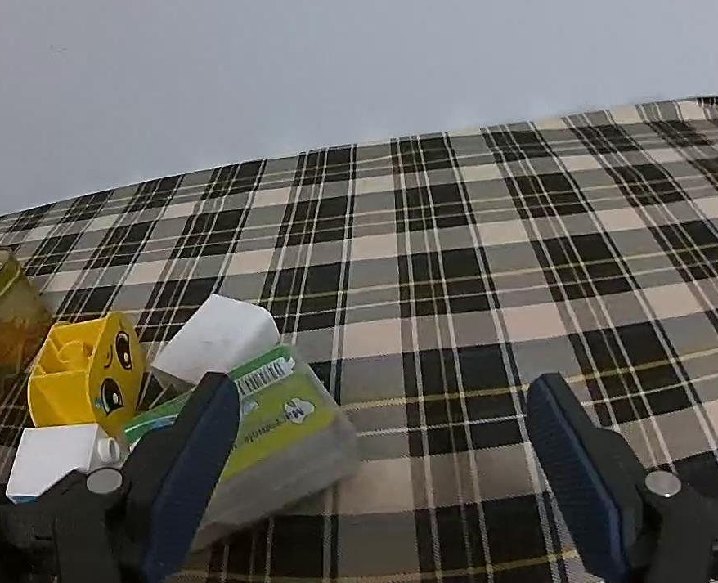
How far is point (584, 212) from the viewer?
0.848ft

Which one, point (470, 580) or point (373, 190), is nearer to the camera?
point (470, 580)

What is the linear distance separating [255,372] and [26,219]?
33.9 cm

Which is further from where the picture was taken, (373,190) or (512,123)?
(512,123)

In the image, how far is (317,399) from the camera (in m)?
0.160

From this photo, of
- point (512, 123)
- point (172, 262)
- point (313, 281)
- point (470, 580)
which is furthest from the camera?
point (512, 123)

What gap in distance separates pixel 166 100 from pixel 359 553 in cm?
33.7

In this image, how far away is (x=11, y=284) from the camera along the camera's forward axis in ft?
0.720

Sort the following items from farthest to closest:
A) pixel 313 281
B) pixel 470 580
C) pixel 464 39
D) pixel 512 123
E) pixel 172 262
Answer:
pixel 512 123, pixel 464 39, pixel 172 262, pixel 313 281, pixel 470 580

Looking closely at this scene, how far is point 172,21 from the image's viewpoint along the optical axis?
0.304 m

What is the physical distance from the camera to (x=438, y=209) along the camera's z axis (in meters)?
0.281

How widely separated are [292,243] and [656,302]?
19.1 cm

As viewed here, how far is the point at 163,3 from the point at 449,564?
1.202 ft

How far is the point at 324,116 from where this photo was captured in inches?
14.04

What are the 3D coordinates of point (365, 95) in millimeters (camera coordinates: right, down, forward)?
(4, -143, 346)

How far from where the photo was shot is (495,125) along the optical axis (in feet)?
1.188

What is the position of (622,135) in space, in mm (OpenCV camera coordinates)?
(196, -113, 322)

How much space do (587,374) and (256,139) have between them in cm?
29.4

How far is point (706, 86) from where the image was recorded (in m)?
0.335

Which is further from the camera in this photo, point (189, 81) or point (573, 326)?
point (189, 81)

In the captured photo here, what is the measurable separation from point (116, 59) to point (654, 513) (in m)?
0.402

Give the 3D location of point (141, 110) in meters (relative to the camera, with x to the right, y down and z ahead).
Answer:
(-0.172, -0.137, 0.348)

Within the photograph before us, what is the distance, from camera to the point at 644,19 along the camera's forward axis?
0.301 m
